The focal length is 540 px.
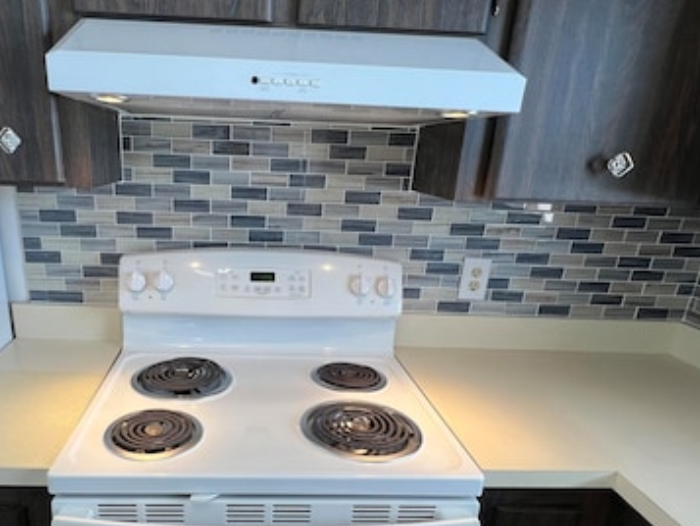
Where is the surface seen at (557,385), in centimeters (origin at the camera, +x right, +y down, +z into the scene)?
(52, 33, 148)

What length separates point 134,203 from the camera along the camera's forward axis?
4.61ft

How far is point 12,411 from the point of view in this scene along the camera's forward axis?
40.4 inches

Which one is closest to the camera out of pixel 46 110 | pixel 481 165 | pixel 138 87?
pixel 138 87

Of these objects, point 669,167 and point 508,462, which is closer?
point 508,462

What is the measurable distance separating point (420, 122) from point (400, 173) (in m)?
0.15

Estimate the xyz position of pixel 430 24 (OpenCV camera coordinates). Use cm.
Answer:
(14, -44, 112)

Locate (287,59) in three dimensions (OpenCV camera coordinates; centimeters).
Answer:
(-11, -32, 91)

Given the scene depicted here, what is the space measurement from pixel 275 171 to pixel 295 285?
1.02 ft

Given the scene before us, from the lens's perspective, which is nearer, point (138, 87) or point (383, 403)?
point (138, 87)

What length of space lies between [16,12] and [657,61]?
4.05 ft

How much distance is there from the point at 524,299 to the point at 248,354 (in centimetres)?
83

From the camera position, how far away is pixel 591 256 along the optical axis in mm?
1691

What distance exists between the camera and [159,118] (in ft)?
4.53

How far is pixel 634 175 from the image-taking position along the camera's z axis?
128 centimetres

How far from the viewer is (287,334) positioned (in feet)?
4.79

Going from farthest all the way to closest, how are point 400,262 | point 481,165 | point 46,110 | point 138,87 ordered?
point 400,262
point 481,165
point 46,110
point 138,87

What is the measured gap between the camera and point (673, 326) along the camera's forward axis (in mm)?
1783

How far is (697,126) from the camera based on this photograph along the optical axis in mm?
1293

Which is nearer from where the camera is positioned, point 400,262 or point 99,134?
point 99,134

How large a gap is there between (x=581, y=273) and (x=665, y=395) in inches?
15.5

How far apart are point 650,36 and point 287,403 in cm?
103

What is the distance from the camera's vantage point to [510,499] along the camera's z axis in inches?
42.9
